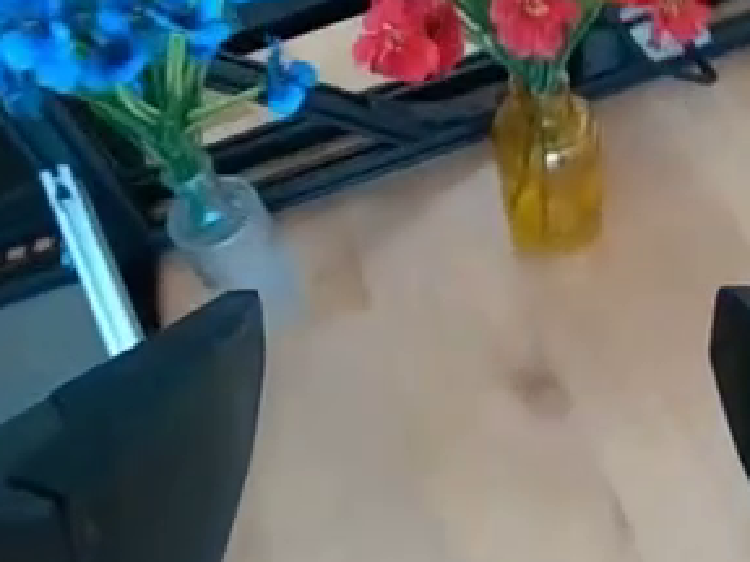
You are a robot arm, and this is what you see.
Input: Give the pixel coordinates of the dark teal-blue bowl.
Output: not in this picture
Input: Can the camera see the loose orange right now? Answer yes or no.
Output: no
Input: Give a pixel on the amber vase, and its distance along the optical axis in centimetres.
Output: <548, 173>, 50.0 cm
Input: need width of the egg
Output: no egg in view
